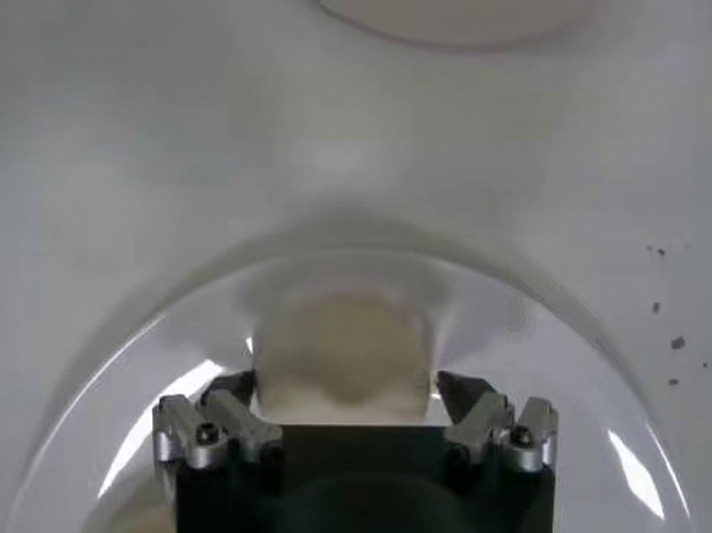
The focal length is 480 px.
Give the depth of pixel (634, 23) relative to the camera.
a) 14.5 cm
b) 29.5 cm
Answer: b
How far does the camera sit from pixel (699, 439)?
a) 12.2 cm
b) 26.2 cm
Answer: b
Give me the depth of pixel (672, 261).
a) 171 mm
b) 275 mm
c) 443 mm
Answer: b
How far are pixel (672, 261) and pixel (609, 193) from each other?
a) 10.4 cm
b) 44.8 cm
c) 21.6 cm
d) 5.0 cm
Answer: d
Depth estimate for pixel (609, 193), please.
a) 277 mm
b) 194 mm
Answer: a
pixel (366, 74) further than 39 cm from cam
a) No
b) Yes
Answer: a
